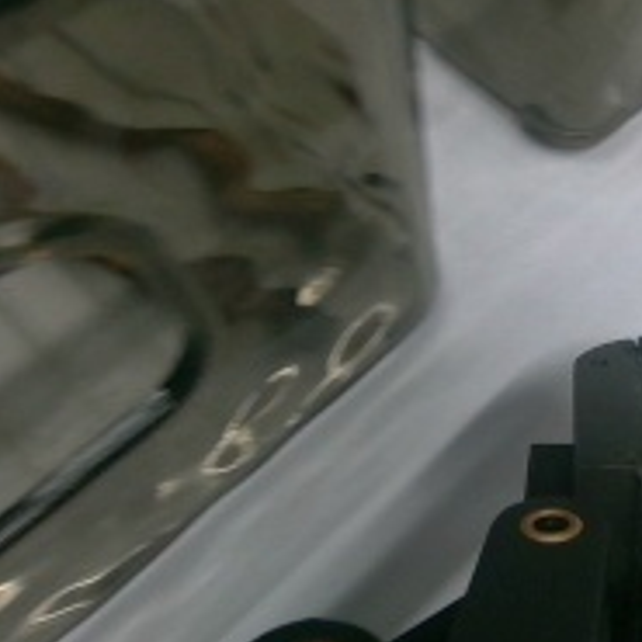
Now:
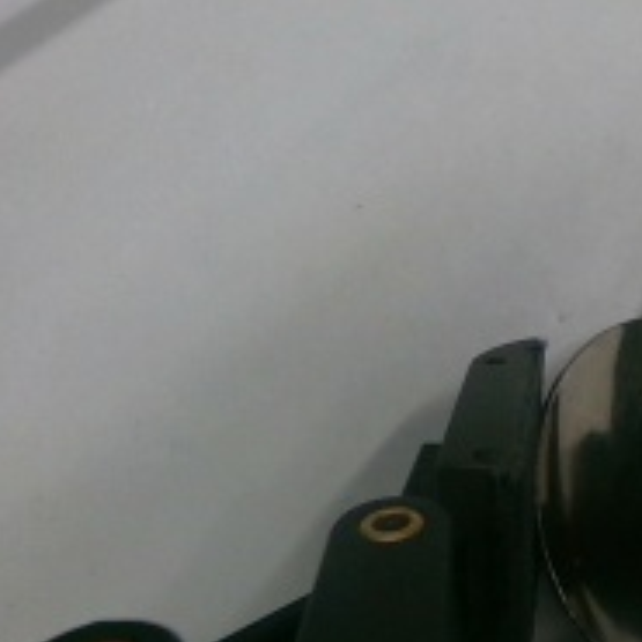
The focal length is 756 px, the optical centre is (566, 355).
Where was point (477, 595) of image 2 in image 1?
on the gripper
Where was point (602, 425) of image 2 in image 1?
out of view
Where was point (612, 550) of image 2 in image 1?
out of view
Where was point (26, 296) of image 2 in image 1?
out of view
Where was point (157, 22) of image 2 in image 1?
out of view
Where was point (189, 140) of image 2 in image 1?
out of view
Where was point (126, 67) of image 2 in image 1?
out of view
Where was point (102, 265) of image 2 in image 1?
out of view
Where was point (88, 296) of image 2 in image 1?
out of view
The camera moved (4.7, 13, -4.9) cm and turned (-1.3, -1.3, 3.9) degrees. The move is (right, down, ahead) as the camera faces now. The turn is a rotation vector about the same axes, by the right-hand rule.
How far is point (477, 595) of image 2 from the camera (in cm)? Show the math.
In image 1: it moves with the camera, so can't triangulate
Depth by eye ≈ 7.3 cm
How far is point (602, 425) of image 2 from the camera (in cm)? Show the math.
In image 1: out of view, so can't triangulate
Depth by eye ≈ 9.5 cm
